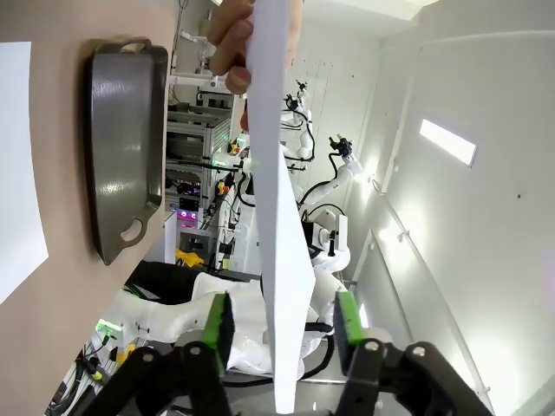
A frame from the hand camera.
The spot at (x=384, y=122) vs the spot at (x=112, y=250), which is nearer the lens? spot at (x=112, y=250)
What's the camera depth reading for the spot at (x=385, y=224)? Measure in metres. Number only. 3.90
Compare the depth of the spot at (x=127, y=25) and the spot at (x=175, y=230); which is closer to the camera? spot at (x=127, y=25)
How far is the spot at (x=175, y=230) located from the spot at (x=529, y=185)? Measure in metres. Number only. 2.49
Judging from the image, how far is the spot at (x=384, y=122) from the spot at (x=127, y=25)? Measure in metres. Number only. 4.46
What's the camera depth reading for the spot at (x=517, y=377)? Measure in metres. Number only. 1.24
